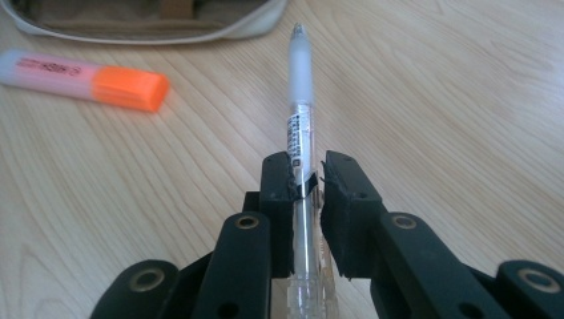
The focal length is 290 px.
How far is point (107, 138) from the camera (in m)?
0.170
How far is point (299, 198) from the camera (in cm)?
8.8
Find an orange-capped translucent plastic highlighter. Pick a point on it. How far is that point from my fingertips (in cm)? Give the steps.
Where the fingertips would meet: at (304, 176), depth ≈ 11.2 cm
Orange-capped translucent plastic highlighter: at (116, 85), depth ≈ 16.9 cm
Forward = object depth - fingertip depth = 16.9 - 11.2 = 5.7 cm
Right of the fingertips ≈ -10.6 cm
Down from the fingertips ≈ -5.0 cm
Straight-line distance = sqrt(forward^2 + right^2 + down^2) = sqrt(5.7^2 + (-10.6)^2 + (-5.0)^2) = 13.0 cm
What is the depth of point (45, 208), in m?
0.153
